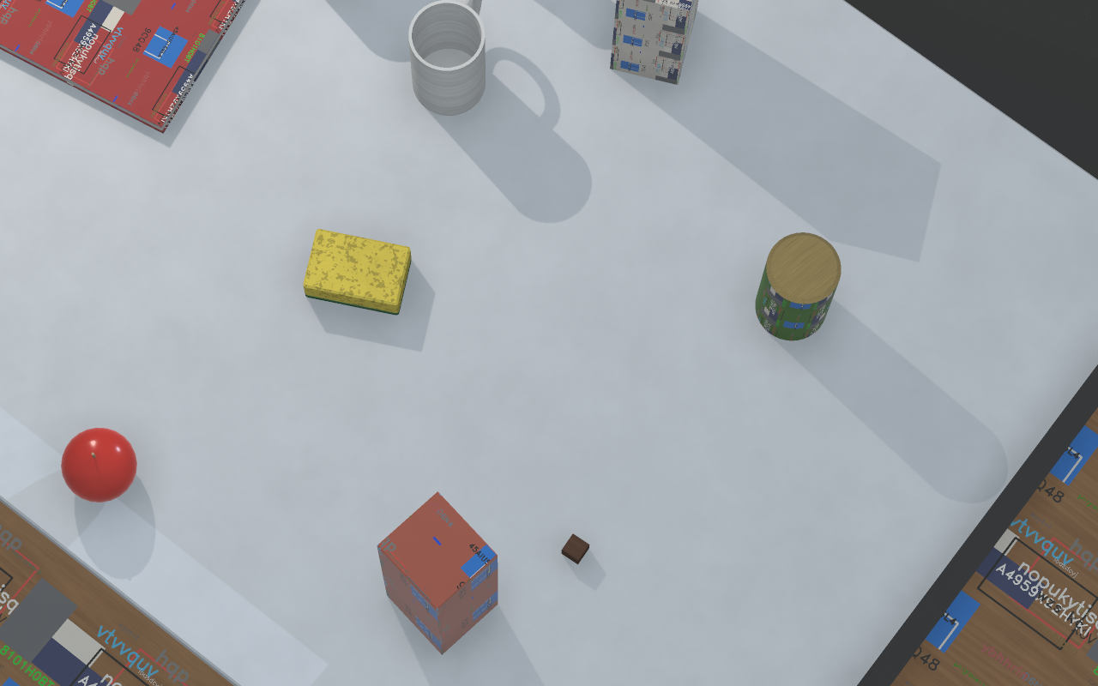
<question>Say the depth of the box seen at (439, 573).</question>
<answer>8 ft</answer>
<question>depth of the block seen at (575, 549)</question>
<answer>8 ft</answer>
<question>What distance is the can seen at (797, 285) from the camera at?</question>
<answer>8 ft</answer>
<question>Camera-to-sponge seen at (357, 272) range?</question>
<answer>8 ft</answer>
<question>what is distance of point (523, 227) to the camera</question>
<answer>9 ft</answer>
<question>how far apart the can seen at (797, 285) and the block seen at (575, 549)</question>
<answer>1 ft</answer>
